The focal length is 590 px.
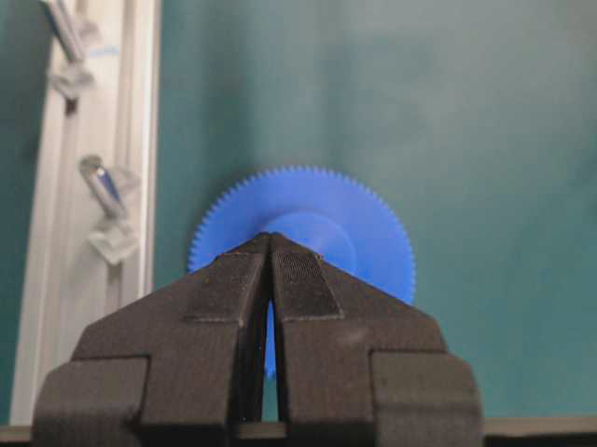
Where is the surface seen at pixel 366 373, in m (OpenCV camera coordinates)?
(0.012, 0.023, 0.088)

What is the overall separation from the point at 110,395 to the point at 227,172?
0.924 feet

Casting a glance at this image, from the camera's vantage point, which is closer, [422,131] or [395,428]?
[395,428]

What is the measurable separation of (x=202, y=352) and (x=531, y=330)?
283 mm

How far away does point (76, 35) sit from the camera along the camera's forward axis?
342 millimetres

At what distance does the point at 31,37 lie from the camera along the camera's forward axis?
15.45 inches

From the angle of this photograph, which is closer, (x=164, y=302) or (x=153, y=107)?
(x=164, y=302)

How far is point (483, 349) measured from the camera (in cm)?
32.3

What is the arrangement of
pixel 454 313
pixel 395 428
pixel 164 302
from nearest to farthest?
1. pixel 395 428
2. pixel 164 302
3. pixel 454 313

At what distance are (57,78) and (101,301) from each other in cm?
13.7

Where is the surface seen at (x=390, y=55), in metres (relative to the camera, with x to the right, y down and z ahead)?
(0.069, -0.110, 0.398)

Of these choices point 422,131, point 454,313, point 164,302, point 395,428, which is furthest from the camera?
point 422,131

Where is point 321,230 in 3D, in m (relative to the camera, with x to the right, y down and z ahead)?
(0.018, 0.006, 0.323)

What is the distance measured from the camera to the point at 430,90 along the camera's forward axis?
1.274ft

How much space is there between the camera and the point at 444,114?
38.2 cm

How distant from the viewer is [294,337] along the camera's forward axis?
0.10 meters

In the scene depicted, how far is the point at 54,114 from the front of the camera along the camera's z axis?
1.119 feet

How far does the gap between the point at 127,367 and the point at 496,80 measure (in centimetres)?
36.5

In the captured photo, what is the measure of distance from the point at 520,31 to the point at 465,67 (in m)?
0.06

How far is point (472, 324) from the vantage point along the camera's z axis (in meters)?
0.33

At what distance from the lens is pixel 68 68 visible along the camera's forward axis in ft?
1.14

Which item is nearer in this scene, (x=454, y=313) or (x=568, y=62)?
(x=454, y=313)

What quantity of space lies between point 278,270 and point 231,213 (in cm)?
20.8
